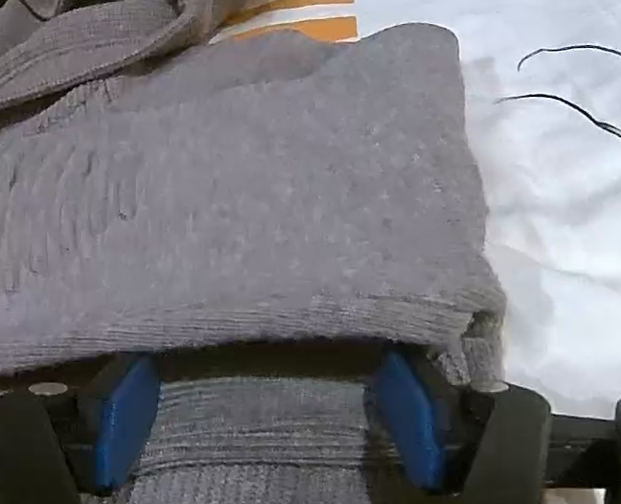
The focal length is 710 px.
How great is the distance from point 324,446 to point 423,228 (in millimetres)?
47

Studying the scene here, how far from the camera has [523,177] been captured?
194 millimetres

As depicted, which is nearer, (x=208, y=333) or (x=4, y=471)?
(x=4, y=471)

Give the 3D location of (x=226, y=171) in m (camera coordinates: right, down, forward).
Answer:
(-0.020, -0.019, 0.168)

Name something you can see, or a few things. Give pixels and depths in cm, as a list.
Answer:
- grey hoodie [74,179]: 18.0 cm

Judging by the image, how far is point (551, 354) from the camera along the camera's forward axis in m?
0.145

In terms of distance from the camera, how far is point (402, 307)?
0.124 meters

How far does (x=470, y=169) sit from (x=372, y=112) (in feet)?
0.096

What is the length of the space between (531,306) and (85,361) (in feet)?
0.322

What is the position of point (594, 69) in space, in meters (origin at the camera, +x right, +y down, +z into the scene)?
(0.098, -0.061, 0.225)

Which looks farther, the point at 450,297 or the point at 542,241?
the point at 542,241

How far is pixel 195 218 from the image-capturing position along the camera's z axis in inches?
6.15

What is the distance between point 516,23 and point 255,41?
0.102m

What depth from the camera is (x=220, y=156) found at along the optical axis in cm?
17.3

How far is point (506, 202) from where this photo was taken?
0.188m

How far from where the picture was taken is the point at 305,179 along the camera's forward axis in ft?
0.520

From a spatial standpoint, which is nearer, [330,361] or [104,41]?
[330,361]

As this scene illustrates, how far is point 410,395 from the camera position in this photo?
108mm
